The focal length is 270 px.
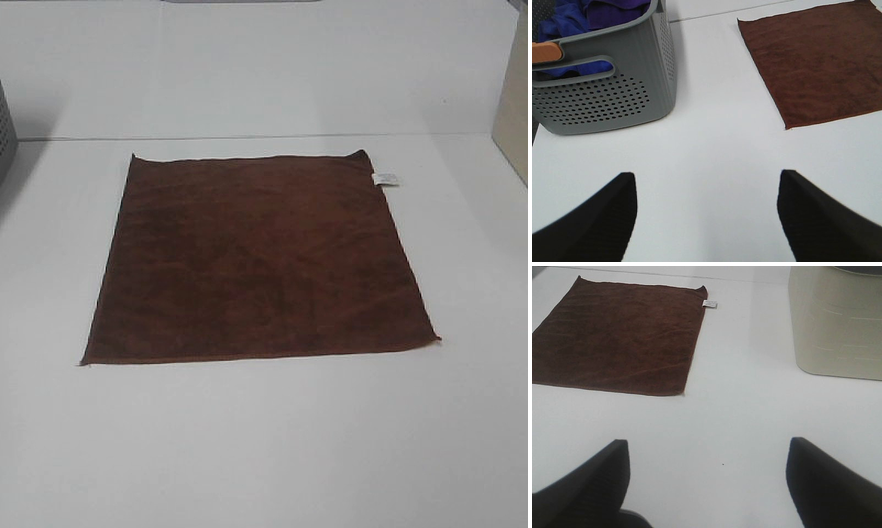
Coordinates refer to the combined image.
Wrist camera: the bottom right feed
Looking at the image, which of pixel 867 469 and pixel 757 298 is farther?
pixel 757 298

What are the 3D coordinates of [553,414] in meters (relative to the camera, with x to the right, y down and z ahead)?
(-0.242, 0.043, 0.436)

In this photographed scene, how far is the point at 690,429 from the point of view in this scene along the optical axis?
1.343ft

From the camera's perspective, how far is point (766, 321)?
0.573m

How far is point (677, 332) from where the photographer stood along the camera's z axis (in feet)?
1.811

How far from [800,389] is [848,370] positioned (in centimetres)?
7.6

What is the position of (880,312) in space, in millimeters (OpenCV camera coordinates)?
(215, -93, 343)

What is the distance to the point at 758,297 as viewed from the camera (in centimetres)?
63.1

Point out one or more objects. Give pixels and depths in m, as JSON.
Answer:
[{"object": "bin", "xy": [838, 326], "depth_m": 0.372}, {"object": "towel", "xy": [619, 336], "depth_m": 0.547}]

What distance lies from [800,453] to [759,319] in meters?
0.509

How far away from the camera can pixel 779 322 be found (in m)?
0.569

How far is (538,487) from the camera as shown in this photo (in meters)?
0.360

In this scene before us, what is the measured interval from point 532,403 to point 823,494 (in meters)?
0.485

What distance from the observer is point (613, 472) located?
0.329 feet

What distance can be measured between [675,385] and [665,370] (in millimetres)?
42

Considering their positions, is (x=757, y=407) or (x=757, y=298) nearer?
(x=757, y=407)

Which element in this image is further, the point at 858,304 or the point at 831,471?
the point at 858,304

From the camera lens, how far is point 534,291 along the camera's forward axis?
66.4cm
